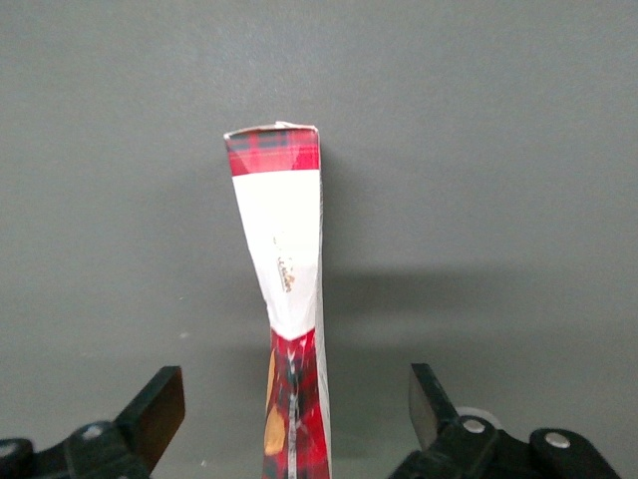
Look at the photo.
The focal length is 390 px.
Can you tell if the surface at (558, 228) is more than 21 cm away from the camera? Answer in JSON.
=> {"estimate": true}
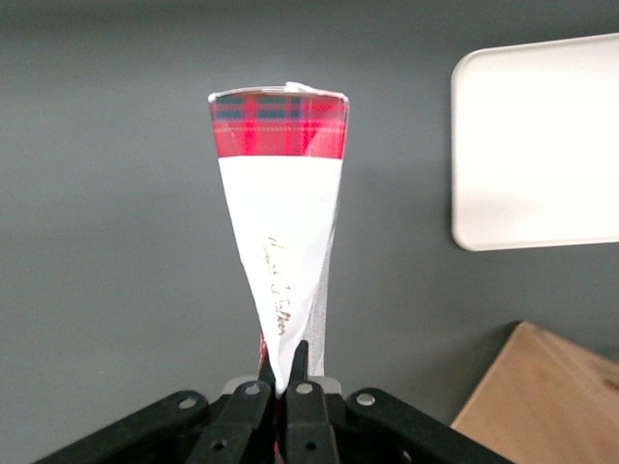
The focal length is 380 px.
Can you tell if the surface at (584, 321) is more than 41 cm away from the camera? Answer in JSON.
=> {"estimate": true}
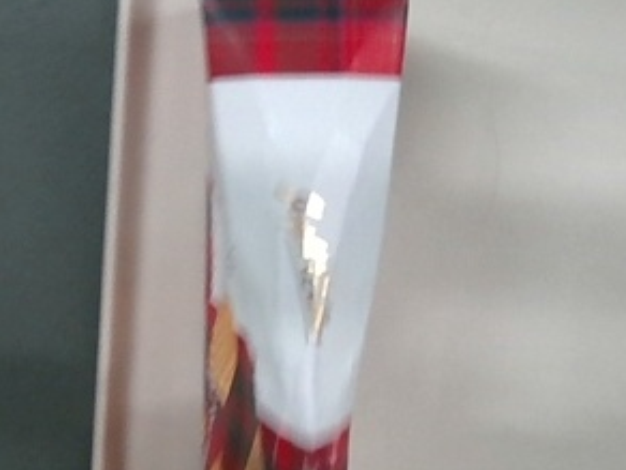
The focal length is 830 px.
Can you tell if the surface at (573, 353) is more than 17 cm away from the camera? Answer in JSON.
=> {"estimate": true}
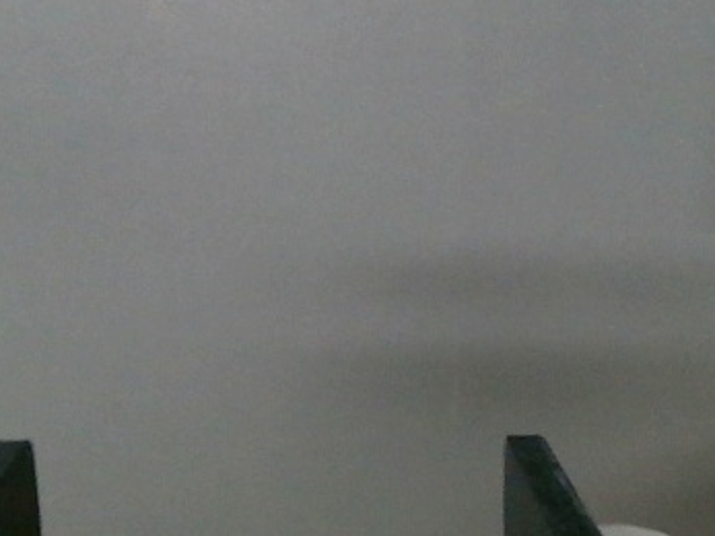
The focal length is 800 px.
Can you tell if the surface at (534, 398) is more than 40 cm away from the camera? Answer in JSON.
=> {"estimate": true}
